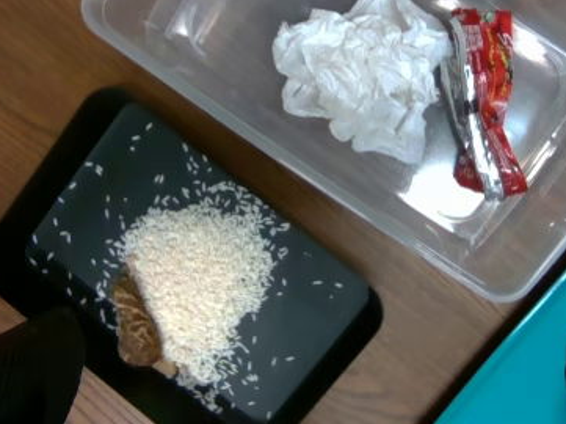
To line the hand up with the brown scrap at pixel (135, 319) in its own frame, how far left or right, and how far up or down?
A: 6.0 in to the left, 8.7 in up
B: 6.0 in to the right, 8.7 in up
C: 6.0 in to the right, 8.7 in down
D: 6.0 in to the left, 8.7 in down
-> D
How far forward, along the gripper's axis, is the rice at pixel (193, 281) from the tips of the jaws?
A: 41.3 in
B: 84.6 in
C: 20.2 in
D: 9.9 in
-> D
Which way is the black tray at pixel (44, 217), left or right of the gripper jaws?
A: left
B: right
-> A
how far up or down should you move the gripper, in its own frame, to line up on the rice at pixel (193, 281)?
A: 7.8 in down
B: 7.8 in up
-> A
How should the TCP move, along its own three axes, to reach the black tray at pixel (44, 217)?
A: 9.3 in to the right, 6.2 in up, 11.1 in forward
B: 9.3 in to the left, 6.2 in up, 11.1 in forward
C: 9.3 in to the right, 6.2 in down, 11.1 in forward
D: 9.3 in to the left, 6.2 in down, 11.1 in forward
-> D
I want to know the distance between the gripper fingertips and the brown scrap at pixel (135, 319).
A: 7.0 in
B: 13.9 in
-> B
